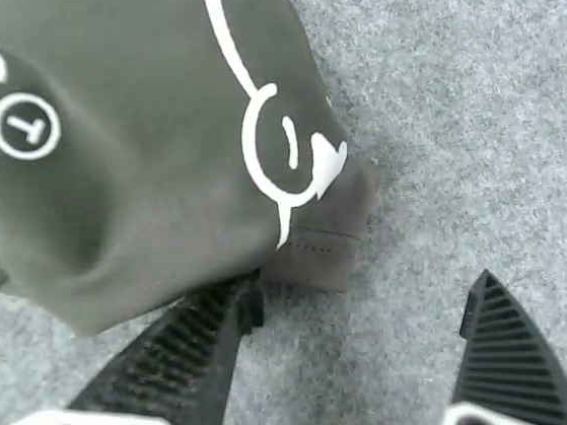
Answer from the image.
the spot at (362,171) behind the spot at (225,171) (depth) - 0.06 m.
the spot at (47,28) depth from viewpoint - 0.09 m.
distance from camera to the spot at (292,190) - 0.12 m.
